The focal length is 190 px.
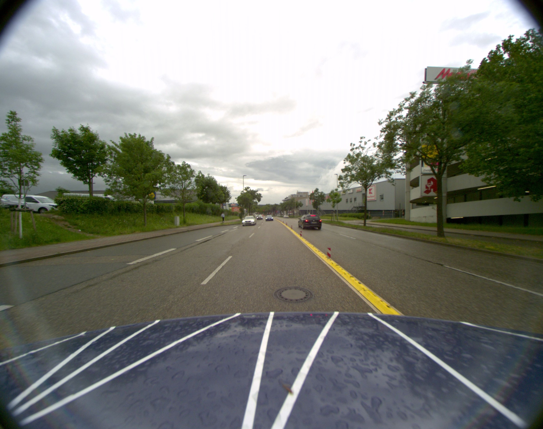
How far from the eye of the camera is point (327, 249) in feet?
28.5

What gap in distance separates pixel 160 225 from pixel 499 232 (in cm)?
3113

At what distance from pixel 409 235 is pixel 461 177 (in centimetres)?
1378

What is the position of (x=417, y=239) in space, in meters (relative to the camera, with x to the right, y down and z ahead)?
(8.57, 1.36, 11.24)

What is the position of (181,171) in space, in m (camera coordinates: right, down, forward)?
(-12.96, -6.36, 27.05)

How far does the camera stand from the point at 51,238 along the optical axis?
10496mm

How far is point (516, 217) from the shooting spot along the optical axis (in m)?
19.0

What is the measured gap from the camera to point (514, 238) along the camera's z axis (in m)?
11.7

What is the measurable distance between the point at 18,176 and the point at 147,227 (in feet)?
32.2

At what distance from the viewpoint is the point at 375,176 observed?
18.7m

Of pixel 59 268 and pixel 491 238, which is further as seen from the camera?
pixel 491 238

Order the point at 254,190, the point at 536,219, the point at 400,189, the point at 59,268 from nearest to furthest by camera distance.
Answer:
the point at 59,268, the point at 536,219, the point at 400,189, the point at 254,190

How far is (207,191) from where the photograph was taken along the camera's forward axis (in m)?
54.3

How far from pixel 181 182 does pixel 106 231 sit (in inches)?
469

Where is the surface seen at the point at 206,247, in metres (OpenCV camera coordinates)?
(-3.53, 1.66, 10.21)

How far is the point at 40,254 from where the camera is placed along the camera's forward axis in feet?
26.5

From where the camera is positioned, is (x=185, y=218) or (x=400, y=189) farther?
(x=400, y=189)

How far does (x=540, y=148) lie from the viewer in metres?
10.5

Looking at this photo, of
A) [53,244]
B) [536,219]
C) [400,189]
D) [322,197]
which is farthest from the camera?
[400,189]

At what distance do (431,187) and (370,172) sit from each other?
740 centimetres

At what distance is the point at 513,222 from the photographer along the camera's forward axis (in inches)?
758

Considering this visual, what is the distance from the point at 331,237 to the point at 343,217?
33.9m

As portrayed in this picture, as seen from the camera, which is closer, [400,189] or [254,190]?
[400,189]
